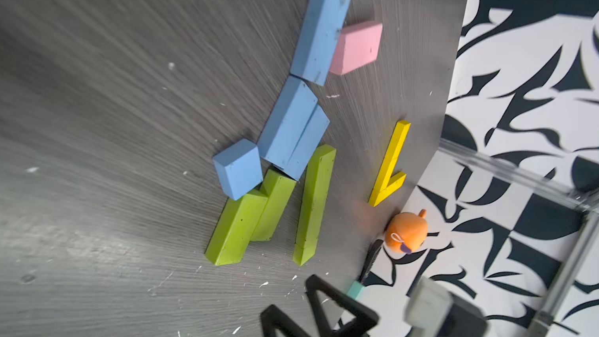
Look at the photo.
Planning a pinch grasp: is the orange plush toy at column 408, row 226 narrower than the 200 mm finger gap?
1: Yes 2: No
Answer:
1
Is the pink block at column 355, row 53 nearer the camera than the orange plush toy at column 408, row 226, or is it the reverse?
1: the orange plush toy 2: the pink block
Answer:
2
